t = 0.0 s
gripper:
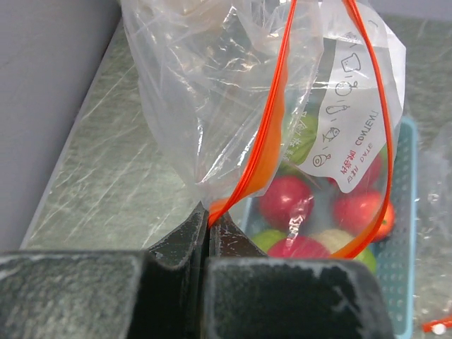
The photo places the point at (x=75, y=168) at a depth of 0.459 metres.
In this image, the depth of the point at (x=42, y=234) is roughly 0.422 metres.
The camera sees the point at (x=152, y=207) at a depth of 0.436 metres.
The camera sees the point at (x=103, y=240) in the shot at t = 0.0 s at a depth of 0.418 metres.
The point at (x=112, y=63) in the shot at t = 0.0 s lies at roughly 0.536 metres from the camera.
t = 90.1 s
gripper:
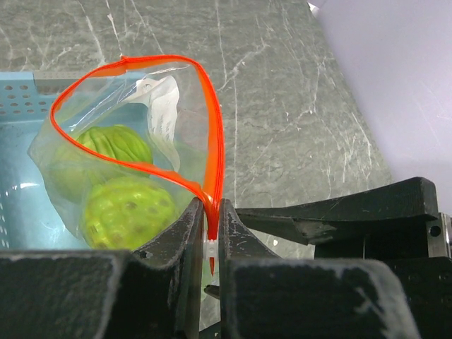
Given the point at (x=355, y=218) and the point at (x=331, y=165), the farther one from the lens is the point at (x=331, y=165).
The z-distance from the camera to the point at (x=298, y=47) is 0.724 metres.
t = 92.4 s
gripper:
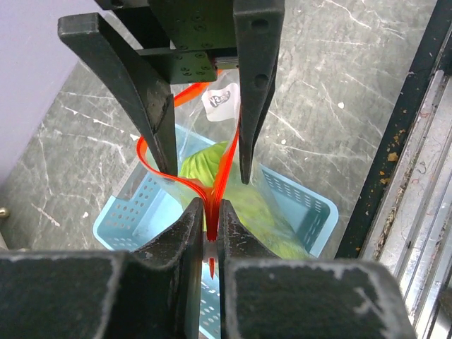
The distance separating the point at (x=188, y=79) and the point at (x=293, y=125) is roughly 0.282 metres.
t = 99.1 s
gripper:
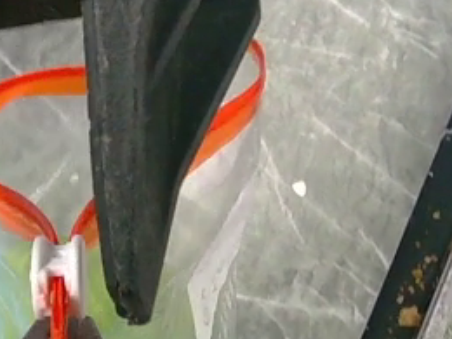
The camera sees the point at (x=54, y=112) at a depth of 0.519 metres.
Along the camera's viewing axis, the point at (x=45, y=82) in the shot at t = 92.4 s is 0.640 metres out.
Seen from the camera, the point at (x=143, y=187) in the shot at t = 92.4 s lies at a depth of 0.450 metres.
